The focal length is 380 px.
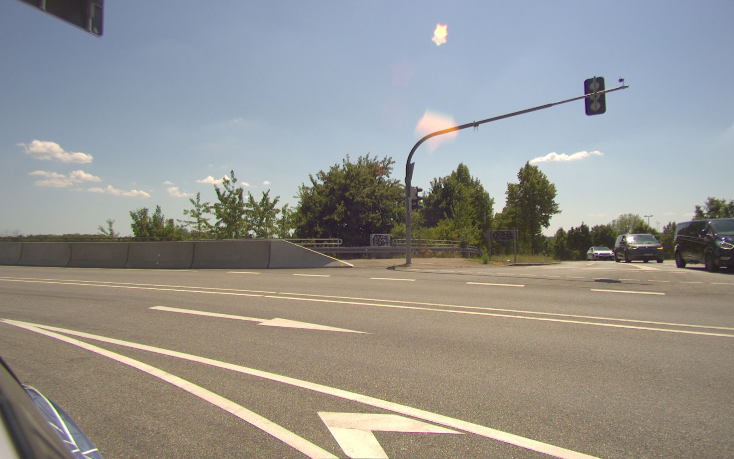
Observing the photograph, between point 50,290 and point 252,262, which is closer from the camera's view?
point 50,290

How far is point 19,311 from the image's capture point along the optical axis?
7.59m

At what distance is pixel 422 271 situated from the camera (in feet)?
46.5

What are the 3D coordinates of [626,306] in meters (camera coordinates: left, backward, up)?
(-5.05, -7.25, -1.45)

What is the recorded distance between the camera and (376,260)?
19566 mm

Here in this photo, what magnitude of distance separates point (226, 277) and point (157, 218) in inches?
525

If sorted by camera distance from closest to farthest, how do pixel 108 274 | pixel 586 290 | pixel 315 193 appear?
pixel 586 290, pixel 108 274, pixel 315 193

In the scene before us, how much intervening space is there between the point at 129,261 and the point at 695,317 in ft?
63.9

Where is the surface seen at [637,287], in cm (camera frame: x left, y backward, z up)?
(-703, -969, -145)

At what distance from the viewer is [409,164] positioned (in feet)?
56.6

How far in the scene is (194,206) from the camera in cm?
2148

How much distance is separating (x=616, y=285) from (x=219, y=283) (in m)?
11.0

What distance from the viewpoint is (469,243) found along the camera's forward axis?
1038 inches

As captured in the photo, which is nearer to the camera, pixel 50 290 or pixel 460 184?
pixel 50 290

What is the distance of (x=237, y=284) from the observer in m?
11.3

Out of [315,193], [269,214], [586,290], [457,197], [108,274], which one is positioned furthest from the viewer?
[457,197]

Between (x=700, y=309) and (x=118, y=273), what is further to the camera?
(x=118, y=273)

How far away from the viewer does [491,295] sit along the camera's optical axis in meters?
8.44

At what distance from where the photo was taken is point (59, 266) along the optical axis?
60.3 ft

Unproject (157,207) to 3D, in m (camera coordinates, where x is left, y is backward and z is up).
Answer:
(12.64, -23.62, 1.24)

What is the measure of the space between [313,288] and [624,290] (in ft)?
24.6

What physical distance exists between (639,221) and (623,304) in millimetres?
84960

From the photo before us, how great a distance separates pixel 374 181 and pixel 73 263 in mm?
16913
